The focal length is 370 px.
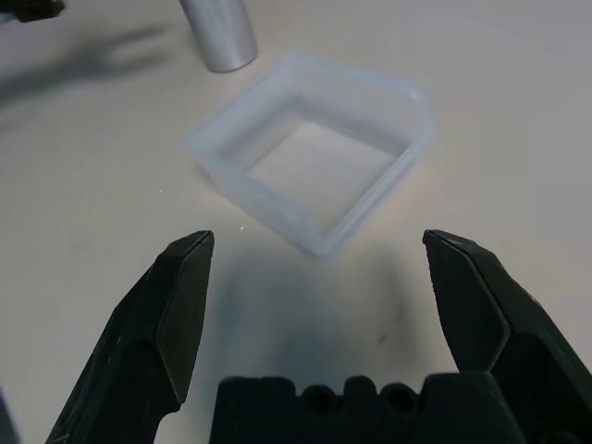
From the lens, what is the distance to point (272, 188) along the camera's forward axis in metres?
0.24

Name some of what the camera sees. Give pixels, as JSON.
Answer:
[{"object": "box", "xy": [235, 176]}]

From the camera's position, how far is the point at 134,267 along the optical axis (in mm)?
230

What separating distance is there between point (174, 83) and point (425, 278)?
1.041 feet

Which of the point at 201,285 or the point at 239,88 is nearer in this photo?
the point at 201,285

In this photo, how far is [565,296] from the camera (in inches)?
6.33

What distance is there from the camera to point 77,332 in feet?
0.69

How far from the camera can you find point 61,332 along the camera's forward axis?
0.693ft

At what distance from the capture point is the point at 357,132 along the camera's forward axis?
255mm

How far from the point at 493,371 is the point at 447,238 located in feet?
0.14

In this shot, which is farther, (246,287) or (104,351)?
(246,287)

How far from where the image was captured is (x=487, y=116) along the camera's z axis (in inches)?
9.56

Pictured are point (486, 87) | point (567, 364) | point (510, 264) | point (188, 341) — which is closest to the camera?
point (567, 364)

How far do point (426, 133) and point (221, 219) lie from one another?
0.473 ft

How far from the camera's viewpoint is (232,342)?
0.602 feet

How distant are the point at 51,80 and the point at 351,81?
40.1 cm

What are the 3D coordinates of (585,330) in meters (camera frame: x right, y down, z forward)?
(0.123, 0.045, 0.151)

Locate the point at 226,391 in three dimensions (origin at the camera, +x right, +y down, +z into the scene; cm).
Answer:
(-1.1, 2.9, 6.2)
